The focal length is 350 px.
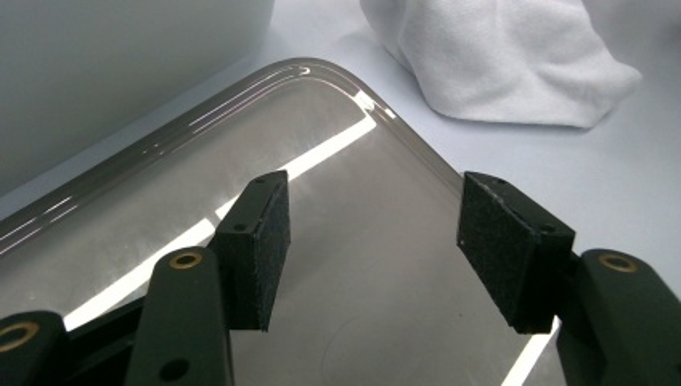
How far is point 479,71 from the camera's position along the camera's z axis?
6.46 inches

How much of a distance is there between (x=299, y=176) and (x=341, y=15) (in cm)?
10.1

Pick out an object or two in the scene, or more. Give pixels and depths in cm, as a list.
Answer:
- shiny metal tray [338, 137]: 15.8 cm

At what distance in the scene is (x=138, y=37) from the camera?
0.108 meters

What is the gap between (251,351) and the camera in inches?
4.65

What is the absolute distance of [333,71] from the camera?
173 mm

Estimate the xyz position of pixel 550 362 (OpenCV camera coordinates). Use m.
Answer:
(0.084, 0.068, 0.138)

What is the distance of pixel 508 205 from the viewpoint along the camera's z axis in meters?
0.066

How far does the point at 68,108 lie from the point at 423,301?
141 mm

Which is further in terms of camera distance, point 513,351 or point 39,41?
point 513,351

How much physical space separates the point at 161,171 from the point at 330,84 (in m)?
0.086

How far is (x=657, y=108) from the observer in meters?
0.219

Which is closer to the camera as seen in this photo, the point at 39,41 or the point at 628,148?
the point at 39,41

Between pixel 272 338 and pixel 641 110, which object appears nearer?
pixel 272 338

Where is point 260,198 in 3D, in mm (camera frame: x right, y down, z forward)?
(-19, 2, 83)

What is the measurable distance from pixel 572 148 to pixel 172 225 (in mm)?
202

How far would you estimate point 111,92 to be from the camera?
11.8 cm

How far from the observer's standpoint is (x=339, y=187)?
0.488 feet
